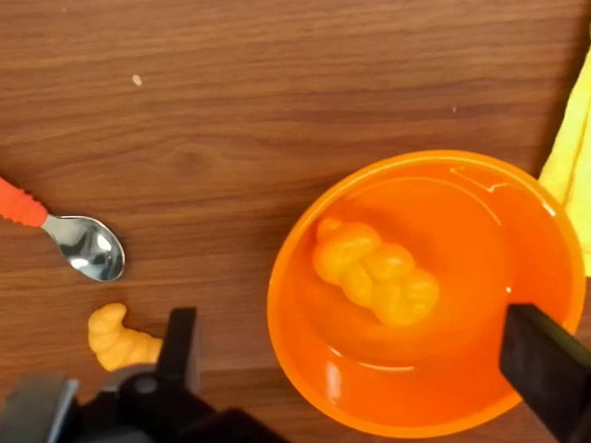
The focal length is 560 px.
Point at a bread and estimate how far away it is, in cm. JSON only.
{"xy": [377, 275], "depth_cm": 31.3}
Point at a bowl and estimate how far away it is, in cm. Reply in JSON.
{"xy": [479, 271], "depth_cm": 32.8}
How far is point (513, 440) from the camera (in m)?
0.371
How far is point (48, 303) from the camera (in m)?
0.339
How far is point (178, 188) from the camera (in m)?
0.314
